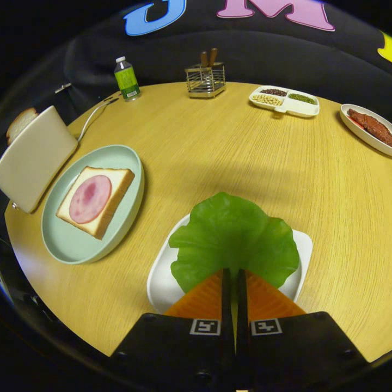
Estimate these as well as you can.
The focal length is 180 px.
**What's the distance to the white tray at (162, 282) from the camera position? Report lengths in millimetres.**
161 millimetres

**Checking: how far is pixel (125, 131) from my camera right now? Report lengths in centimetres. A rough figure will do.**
37 centimetres

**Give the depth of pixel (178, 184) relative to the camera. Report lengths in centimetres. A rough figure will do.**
24 centimetres

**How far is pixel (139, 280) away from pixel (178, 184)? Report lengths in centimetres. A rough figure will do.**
15 centimetres

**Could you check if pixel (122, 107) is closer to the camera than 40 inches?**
Yes

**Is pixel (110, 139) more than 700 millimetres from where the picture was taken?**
No

